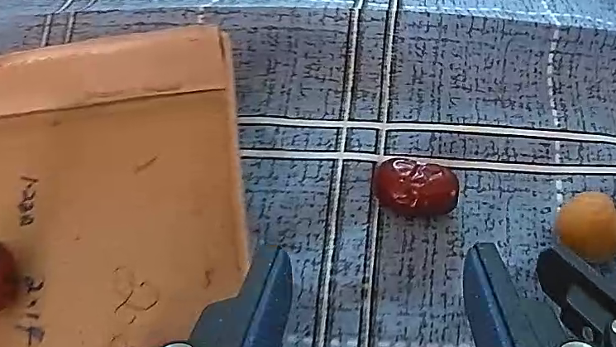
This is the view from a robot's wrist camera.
1. Is the left half of the image free of the red date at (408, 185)?
yes
2. Suppose a robot drags the red date a little to the left. Relative to the image, is that toward the centre or away from the centre?
toward the centre
3. Suppose a fan blew on the cardboard box at (95, 156) from the side that faces the centre of the picture. Which way would it get pushed, left or right?
left
